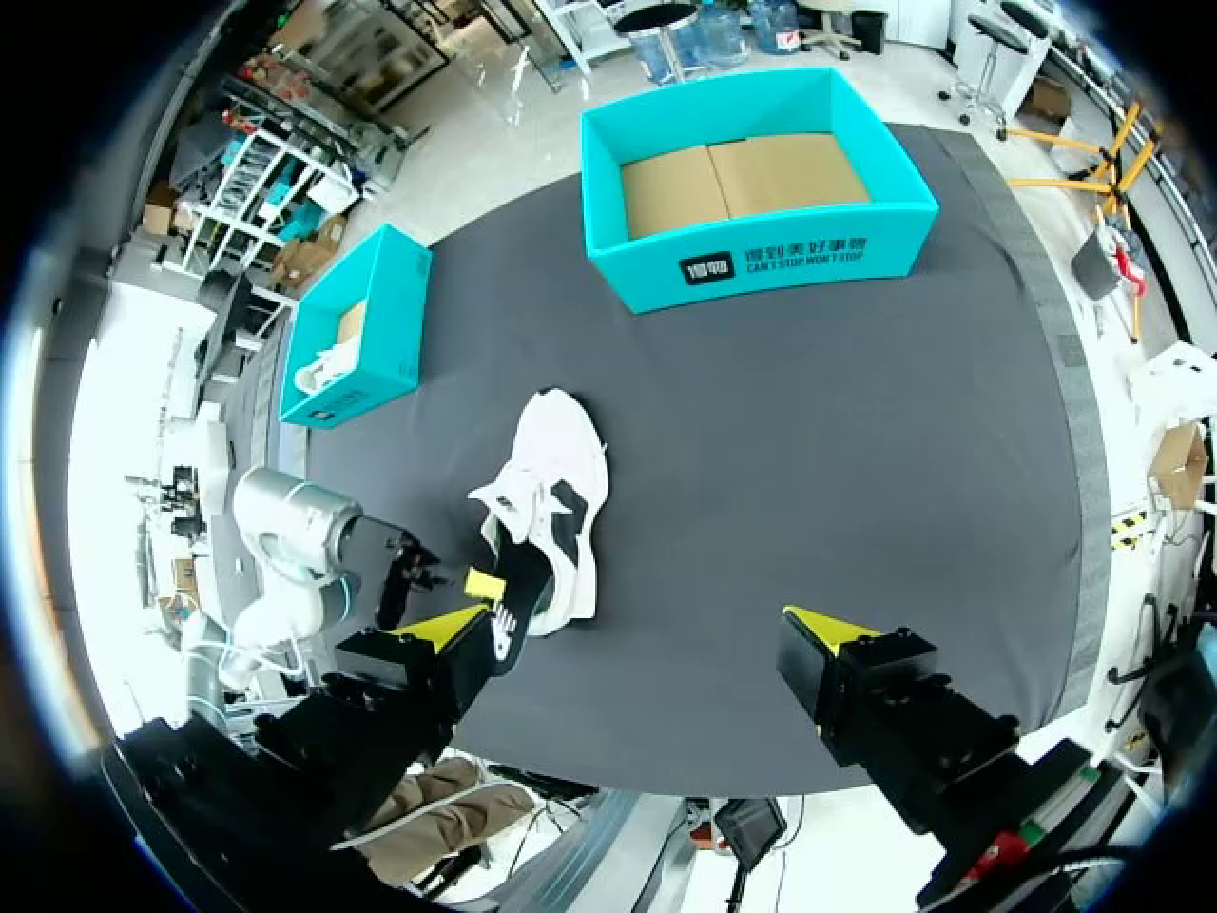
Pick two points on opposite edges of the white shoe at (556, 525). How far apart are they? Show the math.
Actual span ≈ 24.9 cm
Endpoints: (518, 425), (591, 617)
Apparent span = √((591 − 518)² + (617 − 425)²) = 205 px
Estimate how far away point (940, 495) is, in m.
0.358
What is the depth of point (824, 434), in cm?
40.8
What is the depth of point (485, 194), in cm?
169.9
